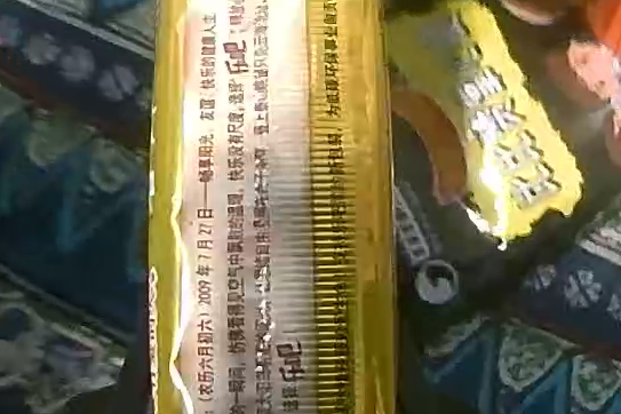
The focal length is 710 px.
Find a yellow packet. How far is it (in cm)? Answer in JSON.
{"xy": [272, 297], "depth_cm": 8.8}
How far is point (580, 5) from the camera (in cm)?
16.3
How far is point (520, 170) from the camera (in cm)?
16.4
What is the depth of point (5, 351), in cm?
17.2
